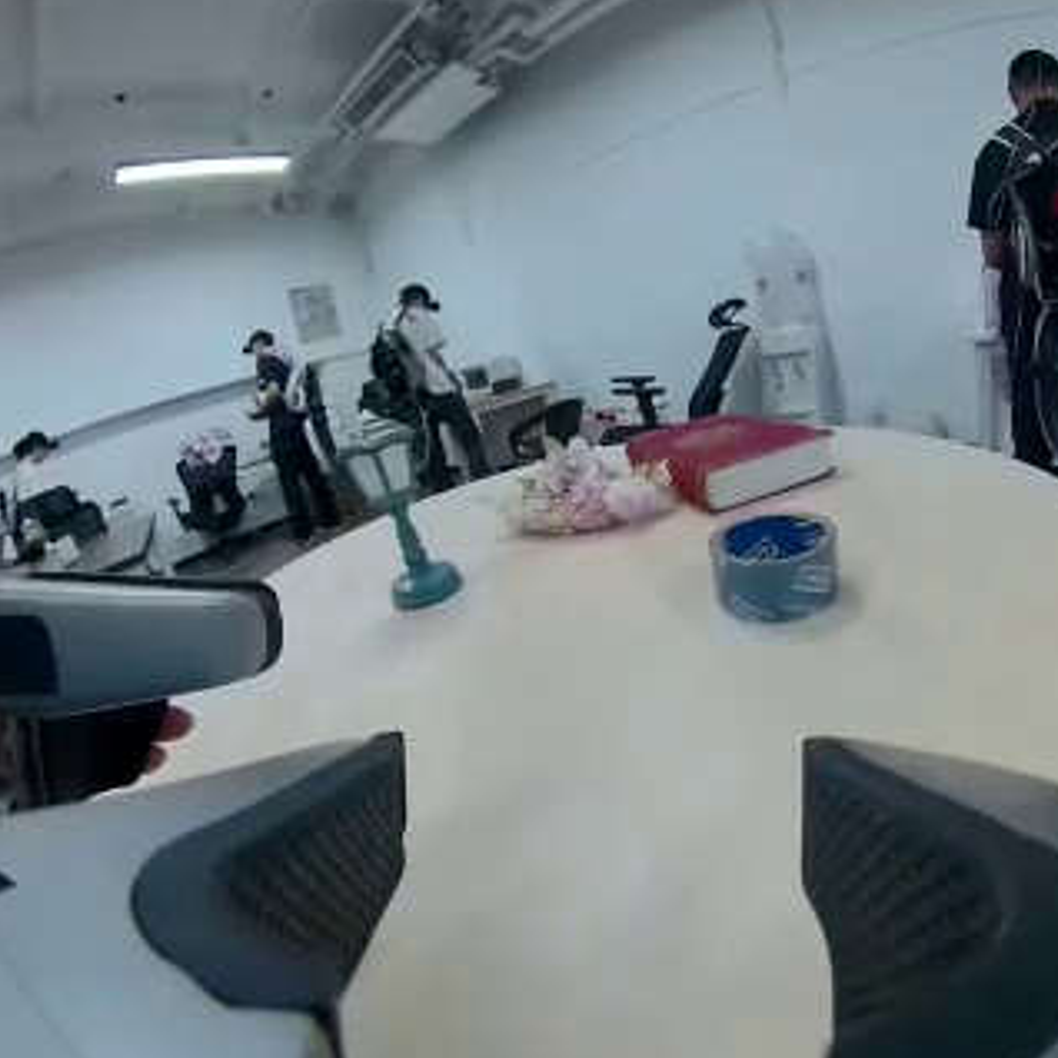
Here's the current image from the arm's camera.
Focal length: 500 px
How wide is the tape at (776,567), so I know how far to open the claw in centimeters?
8
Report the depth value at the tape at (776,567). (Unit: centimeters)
32
